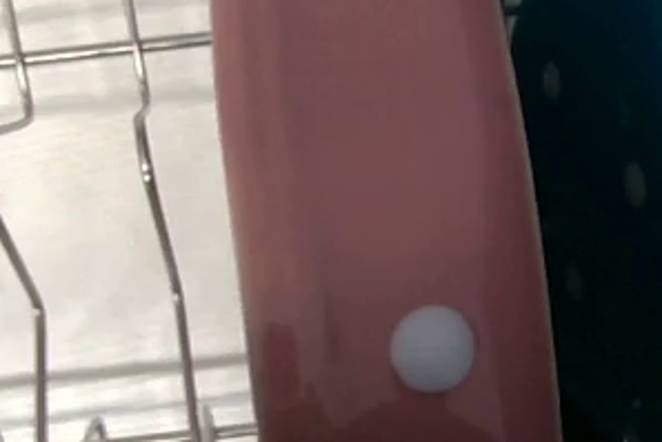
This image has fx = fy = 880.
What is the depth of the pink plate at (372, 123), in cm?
7.7
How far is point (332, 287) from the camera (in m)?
0.071
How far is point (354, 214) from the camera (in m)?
0.072
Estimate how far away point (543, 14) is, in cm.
14.9
